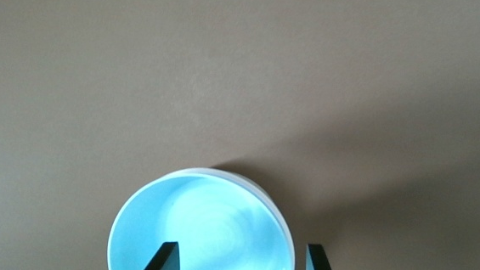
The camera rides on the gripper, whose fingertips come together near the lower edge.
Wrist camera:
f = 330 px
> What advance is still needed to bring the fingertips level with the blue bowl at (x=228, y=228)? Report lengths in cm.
6.8
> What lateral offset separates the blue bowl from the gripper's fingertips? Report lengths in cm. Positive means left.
+1.5
